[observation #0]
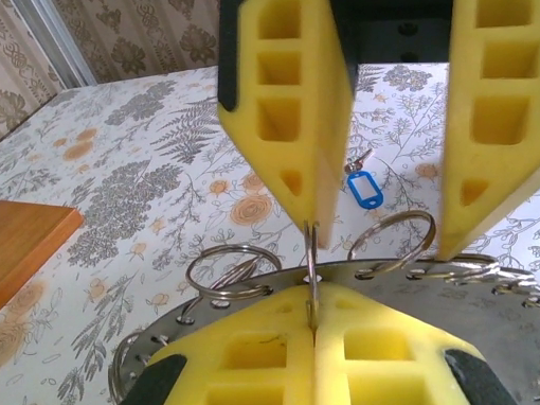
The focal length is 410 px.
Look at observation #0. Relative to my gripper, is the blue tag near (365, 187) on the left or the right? right
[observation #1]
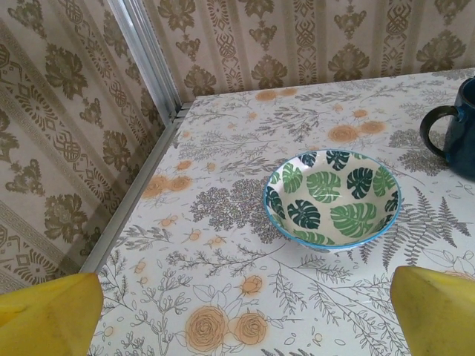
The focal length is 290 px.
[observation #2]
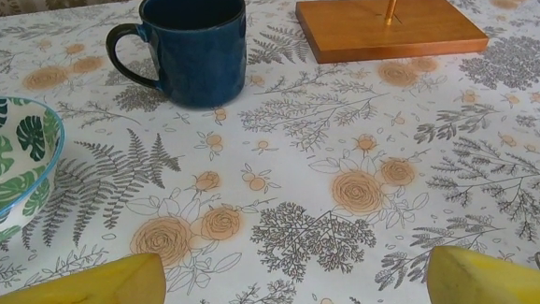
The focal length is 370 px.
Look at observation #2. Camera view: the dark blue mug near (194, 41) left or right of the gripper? left
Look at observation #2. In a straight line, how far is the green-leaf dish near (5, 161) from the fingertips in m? 0.277
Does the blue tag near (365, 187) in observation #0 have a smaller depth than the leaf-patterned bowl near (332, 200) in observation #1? no
